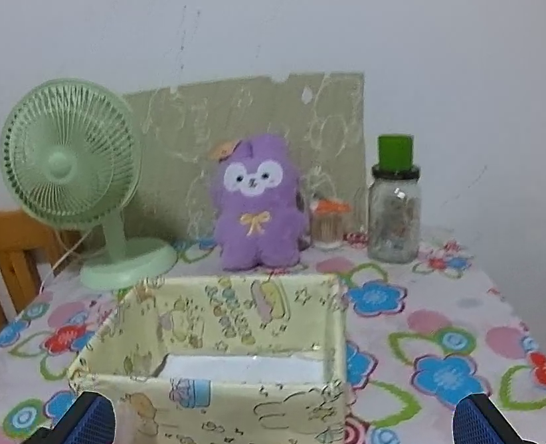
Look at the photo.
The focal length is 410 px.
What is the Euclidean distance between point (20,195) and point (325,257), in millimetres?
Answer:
Looks like 480 mm.
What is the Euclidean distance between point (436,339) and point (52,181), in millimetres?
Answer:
Looks like 521 mm.
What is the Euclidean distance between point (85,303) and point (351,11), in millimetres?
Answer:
Looks like 632 mm.
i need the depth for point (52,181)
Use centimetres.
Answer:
I'd estimate 50 cm.
